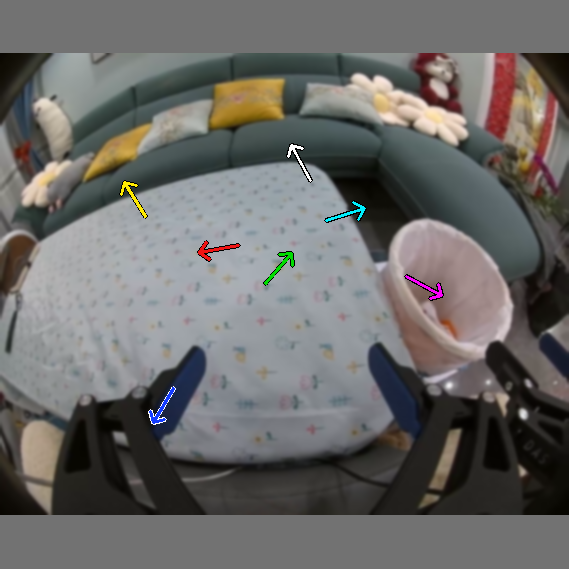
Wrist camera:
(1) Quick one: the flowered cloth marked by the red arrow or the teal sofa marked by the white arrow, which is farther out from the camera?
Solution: I'd go with the teal sofa.
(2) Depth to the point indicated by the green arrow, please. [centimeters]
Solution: 31.7 centimeters.
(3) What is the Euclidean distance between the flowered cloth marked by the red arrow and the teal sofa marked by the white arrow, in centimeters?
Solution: The distance is about 72.8 centimeters.
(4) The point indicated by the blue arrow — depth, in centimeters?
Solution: That's 5.7 centimeters.
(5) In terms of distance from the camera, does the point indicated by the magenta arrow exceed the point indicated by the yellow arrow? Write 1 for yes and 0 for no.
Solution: 0
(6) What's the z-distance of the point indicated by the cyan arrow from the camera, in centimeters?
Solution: Depth: 107.7 centimeters.
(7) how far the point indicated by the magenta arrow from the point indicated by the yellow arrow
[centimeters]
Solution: That's roughly 127.2 centimeters.
